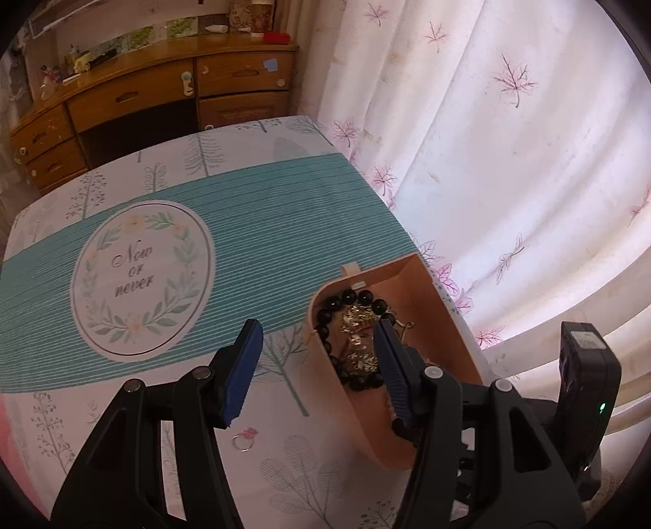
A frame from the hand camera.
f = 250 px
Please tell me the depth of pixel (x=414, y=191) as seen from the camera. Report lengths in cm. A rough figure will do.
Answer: 40 centimeters
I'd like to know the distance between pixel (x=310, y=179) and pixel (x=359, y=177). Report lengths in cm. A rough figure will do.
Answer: 8 centimeters
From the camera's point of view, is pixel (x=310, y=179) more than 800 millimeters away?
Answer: no
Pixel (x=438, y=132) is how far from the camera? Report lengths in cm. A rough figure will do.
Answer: 31 centimeters
